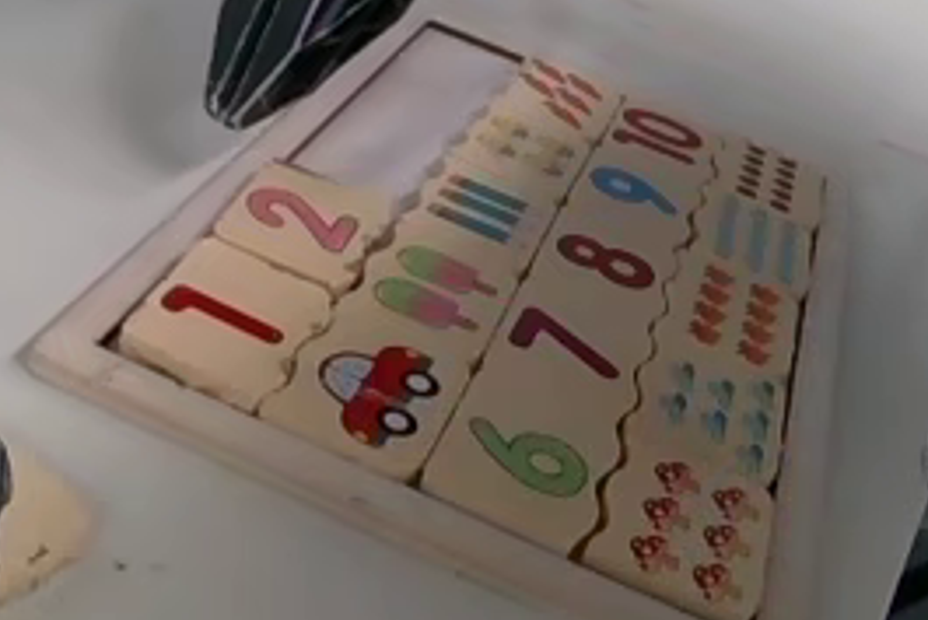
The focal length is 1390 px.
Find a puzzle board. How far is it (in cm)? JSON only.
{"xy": [495, 306], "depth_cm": 26.6}
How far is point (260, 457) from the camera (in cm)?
21.8
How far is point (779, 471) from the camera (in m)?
0.251
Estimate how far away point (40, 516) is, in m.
0.194
